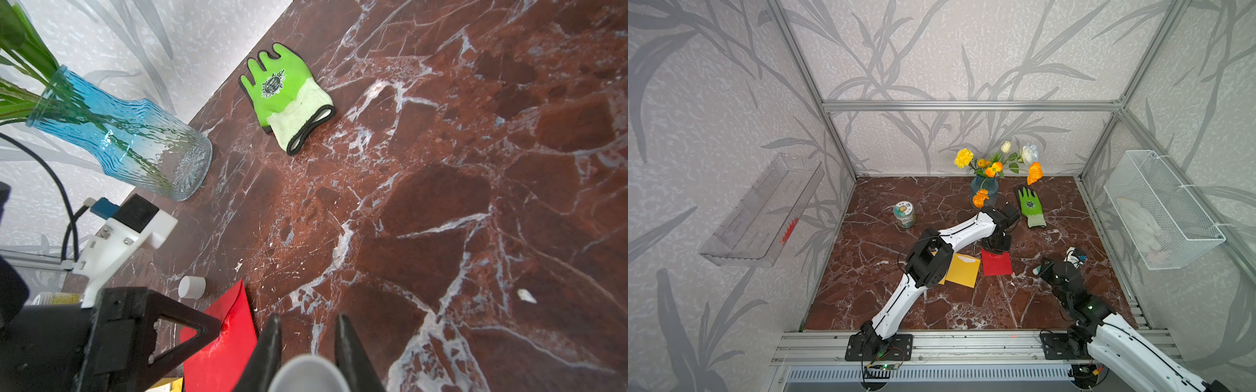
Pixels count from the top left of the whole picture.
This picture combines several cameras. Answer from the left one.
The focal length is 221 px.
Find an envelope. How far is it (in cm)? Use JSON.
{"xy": [220, 346], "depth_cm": 22.8}
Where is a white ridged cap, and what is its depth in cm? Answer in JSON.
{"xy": [192, 286], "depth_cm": 26.6}
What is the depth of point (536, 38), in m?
0.164
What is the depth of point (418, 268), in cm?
15.6
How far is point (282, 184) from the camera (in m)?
0.265
